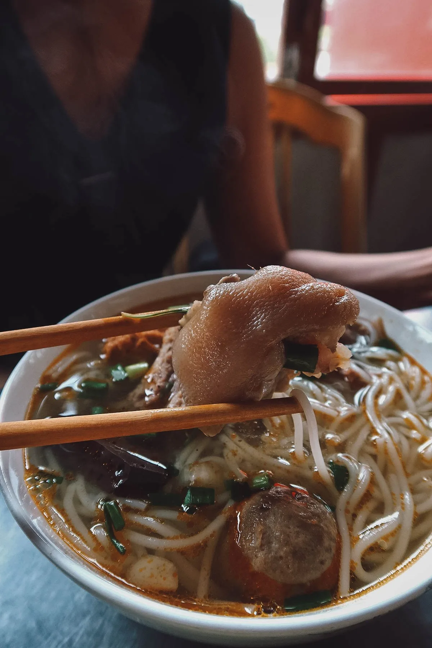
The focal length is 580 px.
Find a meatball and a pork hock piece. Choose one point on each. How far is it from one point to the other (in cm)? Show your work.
Meatball: pixel (280, 545), depth ≈ 19.2 cm
Pork hock piece: pixel (260, 334), depth ≈ 19.1 cm
Offset in the image plane ≈ 7.0 cm
Depth offset = 19.2 - 19.1 = 0.1 cm
Straight-line distance = sqrt(offset in the image plane^2 + depth offset^2) = sqrt(7.0^2 + 0.1^2) = 7.0 cm
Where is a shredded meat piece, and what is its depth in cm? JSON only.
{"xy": [157, 377], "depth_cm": 26.0}
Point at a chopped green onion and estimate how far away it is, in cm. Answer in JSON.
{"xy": [157, 312], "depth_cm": 22.9}
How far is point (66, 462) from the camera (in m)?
0.220
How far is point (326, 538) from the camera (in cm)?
19.7
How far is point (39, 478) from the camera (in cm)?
21.0
